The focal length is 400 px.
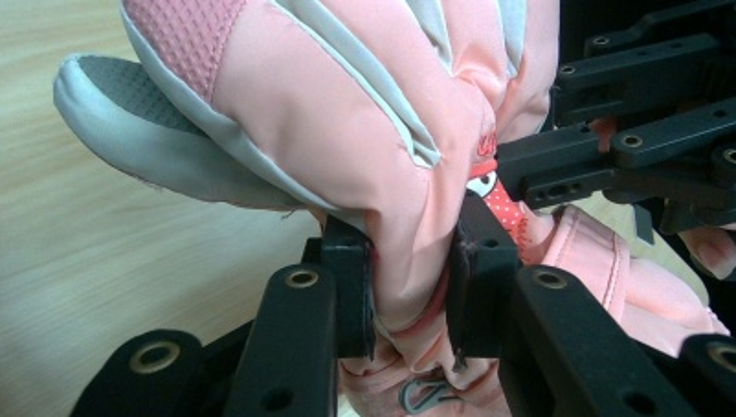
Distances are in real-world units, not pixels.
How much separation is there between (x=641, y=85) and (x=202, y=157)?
14.3 cm

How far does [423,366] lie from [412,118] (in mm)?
59

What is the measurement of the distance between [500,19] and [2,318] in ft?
0.803

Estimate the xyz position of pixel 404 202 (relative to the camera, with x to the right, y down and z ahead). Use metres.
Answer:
(0.007, -0.001, 0.078)

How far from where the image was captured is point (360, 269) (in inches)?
3.14

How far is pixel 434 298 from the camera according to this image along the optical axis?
3.60 inches

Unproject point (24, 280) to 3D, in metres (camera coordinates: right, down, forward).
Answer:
(-0.173, 0.036, 0.198)

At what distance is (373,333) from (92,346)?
0.179 m

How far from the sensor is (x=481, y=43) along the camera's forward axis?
0.275 feet

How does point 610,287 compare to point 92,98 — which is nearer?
point 92,98

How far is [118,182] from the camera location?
238 millimetres

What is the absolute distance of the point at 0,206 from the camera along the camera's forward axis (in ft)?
0.684

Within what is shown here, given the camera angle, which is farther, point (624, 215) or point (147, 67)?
point (624, 215)

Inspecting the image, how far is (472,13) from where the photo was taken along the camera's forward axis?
0.082 metres

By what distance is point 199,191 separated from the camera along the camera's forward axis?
0.270ft

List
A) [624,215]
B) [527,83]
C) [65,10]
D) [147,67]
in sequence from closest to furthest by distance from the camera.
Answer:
1. [147,67]
2. [527,83]
3. [65,10]
4. [624,215]

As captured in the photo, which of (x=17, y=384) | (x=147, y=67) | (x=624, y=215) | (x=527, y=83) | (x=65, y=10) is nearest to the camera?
(x=147, y=67)

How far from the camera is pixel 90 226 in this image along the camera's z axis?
220mm

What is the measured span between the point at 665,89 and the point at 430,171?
0.364 feet

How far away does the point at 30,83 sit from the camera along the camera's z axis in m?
0.246

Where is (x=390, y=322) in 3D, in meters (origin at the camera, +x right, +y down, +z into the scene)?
(0.005, 0.026, 0.092)

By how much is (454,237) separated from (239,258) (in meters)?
0.187

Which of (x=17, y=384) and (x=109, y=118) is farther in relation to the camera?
(x=17, y=384)
